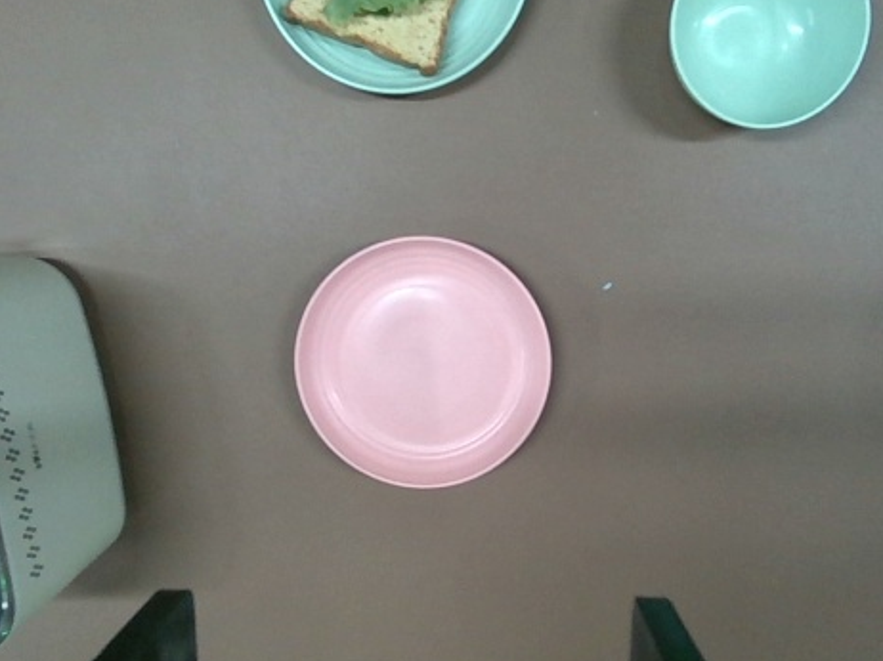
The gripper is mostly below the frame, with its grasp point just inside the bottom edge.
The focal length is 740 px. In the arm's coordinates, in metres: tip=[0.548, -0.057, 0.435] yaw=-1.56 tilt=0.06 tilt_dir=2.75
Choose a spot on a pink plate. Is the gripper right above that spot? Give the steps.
Pink plate: pixel (423, 358)
Spot straight below the gripper: (460, 359)
Offset right in the image ≈ -0.030 m
Offset up in the image ≈ 0.001 m
Image right, in the arm's axes = (cos(yaw), sin(yaw)) = (cos(-1.56), sin(-1.56)) = (0.011, -1.000)
Image up, in the arm's axes = (-sin(yaw), cos(yaw)) = (1.000, 0.011)
Move = offset right · image right + offset up · image up = -0.030 · (0.011, -1.000) + 0.001 · (1.000, 0.011) = (0.001, 0.030) m
Target = tip + move = (0.548, -0.057) + (0.001, 0.030) = (0.549, -0.027) m
Length of the move = √(0.001² + 0.030²) = 0.030 m
Lined up (within 0.02 m)? 0.030 ≥ 0.02, so no
